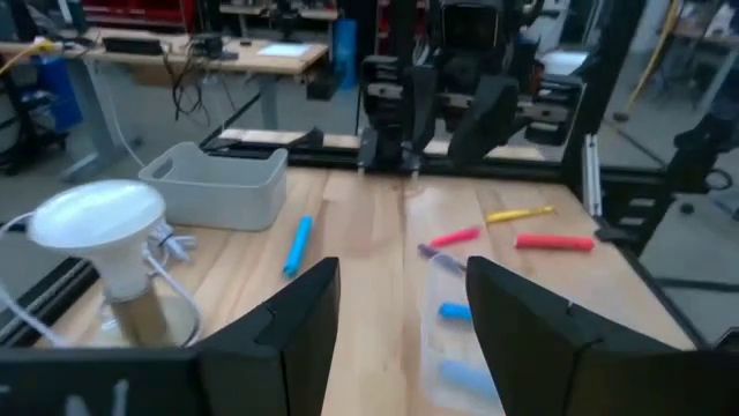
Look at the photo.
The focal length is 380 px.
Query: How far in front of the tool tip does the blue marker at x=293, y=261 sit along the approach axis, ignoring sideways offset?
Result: I'd say 341 mm.
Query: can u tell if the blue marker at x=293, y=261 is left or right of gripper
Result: Left, judging by the image.
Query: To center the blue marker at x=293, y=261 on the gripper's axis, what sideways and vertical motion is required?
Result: Shift 114 mm to the left and 173 mm down.
